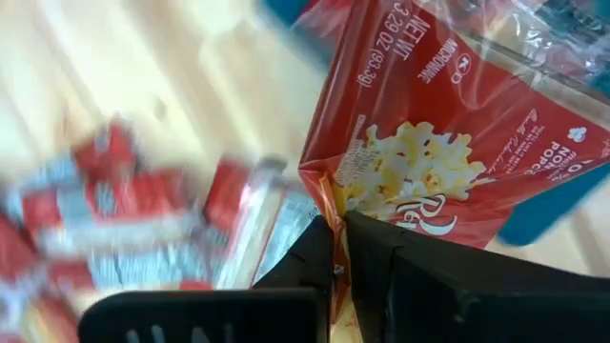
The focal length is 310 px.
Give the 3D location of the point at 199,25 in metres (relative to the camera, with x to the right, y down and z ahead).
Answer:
(-0.095, -0.131, 0.269)

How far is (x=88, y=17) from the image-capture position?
273 millimetres

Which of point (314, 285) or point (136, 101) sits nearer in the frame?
point (314, 285)

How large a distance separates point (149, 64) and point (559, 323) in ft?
1.052

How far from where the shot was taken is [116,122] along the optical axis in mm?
296

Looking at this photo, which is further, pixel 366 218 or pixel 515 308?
pixel 366 218

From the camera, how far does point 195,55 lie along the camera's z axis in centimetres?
27.4

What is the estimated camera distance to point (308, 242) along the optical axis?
0.080 metres

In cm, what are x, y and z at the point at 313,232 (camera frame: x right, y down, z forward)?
(0.2, 1.6, 8.7)

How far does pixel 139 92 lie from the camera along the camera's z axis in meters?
0.283

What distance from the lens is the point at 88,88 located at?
0.284m

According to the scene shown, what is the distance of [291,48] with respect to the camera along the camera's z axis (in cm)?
27.0

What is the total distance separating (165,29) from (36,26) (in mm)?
117

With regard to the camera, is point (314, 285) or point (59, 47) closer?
point (314, 285)

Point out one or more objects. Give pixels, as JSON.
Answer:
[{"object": "red popcorn bag", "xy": [448, 143]}]

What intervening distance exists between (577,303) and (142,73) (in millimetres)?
323

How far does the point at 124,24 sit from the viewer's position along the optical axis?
27.5cm

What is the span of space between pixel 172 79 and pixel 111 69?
58mm
